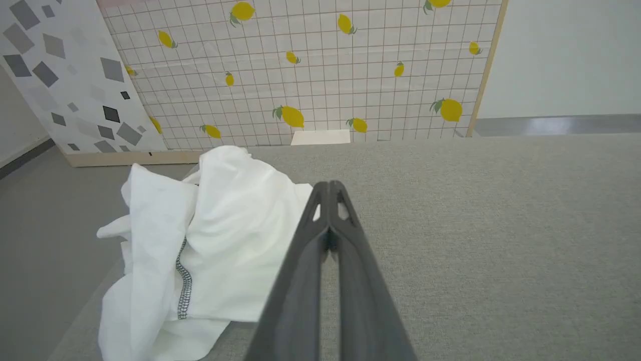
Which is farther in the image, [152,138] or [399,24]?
[152,138]

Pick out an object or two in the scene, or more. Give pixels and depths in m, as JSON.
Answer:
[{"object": "garment", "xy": [221, 225], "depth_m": 0.211}]

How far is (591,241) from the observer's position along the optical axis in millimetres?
234

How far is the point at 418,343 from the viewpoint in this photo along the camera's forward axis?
183 mm

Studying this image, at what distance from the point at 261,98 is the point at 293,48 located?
0.692 ft

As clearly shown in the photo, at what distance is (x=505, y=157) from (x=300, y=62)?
67.4cm

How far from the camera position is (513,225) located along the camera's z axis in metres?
0.26

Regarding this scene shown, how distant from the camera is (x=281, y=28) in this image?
2.534ft

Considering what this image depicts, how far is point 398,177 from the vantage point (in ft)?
1.14

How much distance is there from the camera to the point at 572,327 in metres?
0.18

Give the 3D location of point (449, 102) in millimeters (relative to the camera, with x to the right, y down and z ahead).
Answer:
(469, -251, 876)

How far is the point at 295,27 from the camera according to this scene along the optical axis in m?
0.77

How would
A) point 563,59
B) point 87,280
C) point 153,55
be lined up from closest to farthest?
1. point 87,280
2. point 153,55
3. point 563,59

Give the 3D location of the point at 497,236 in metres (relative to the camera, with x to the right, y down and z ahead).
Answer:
(0.187, 0.068, 0.252)

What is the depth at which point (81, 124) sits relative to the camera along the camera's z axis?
1.01m

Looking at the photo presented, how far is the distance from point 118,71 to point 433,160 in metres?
1.09

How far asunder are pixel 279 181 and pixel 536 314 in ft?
0.83

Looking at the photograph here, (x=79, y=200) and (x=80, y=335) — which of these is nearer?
(x=80, y=335)
